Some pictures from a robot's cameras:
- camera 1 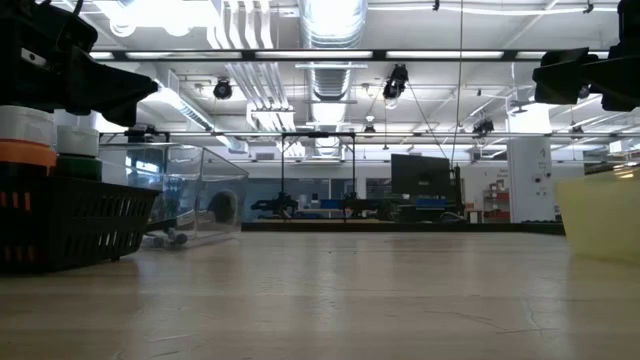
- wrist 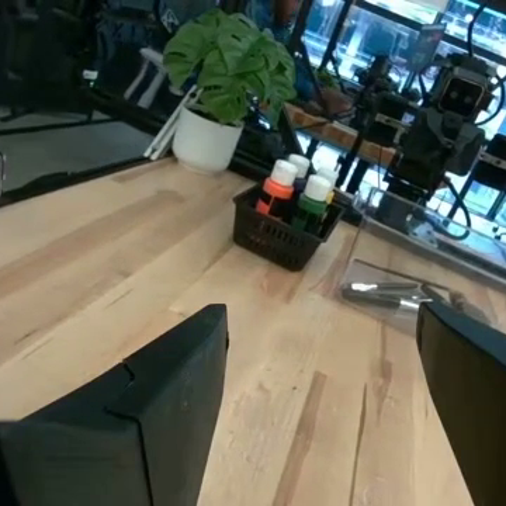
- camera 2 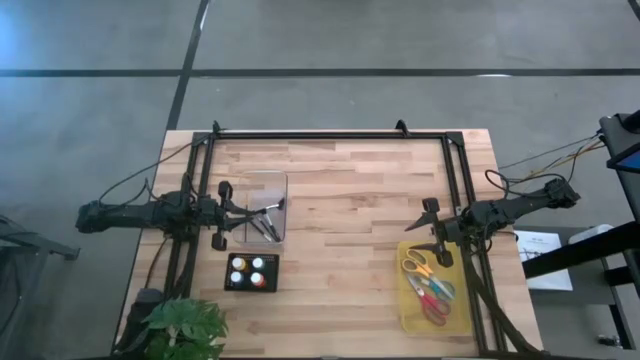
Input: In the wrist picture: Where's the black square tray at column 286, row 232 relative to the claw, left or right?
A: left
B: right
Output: A
